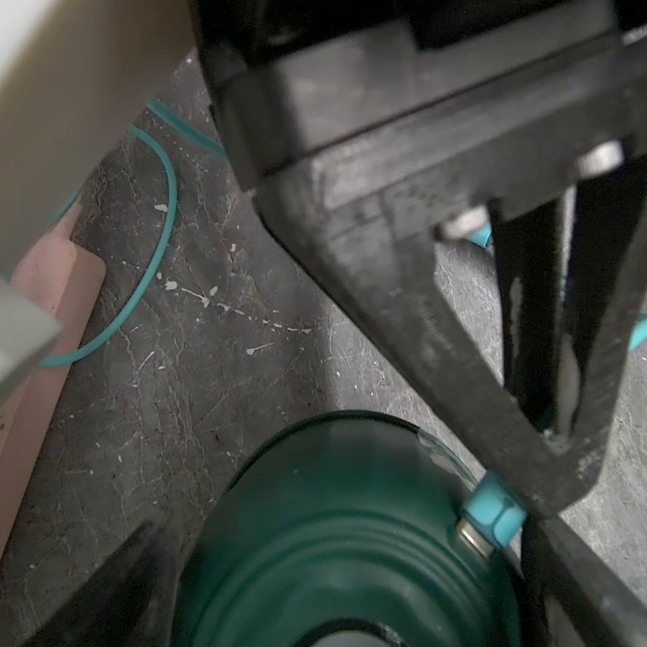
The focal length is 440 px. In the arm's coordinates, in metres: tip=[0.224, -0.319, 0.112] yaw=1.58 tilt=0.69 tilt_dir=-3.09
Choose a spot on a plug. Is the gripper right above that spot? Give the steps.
Plug: at (491, 515)
Where the gripper would land: (351, 536)
Error right in the image ≈ 0.026 m
Error up in the image ≈ 0.007 m
Image right, in the arm's axes = (cos(yaw), sin(yaw)) = (cos(1.58), sin(1.58)) = (-0.009, 1.000)
Image up, in the arm's axes = (-sin(yaw), cos(yaw)) = (-1.000, -0.009)
Move = error right * image right + error up * image up = 0.026 * (-0.009, 1.000) + 0.007 * (-1.000, -0.009) = (-0.007, 0.026) m
Target = tip + move = (0.224, -0.319) + (-0.007, 0.026) = (0.217, -0.293) m
Distance to move = sqrt((-0.007)^2 + 0.026^2) = 0.027 m
Lined up (within 0.02 m)? 0.027 >= 0.02, so no
